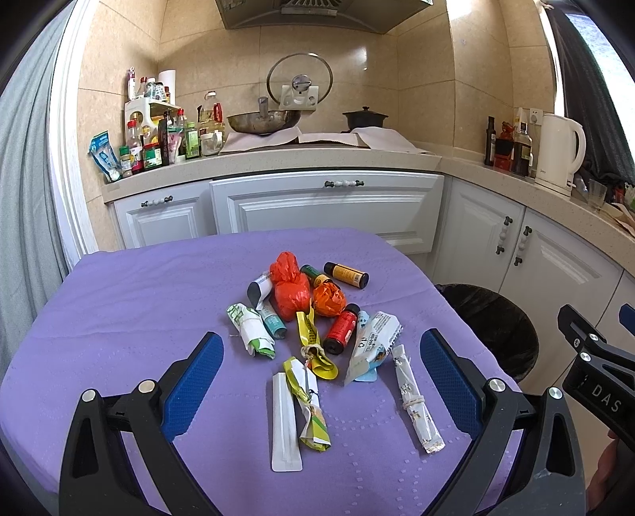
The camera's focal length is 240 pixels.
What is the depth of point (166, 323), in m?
0.277
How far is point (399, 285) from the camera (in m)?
0.355
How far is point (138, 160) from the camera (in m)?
0.593
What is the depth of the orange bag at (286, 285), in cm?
30.2
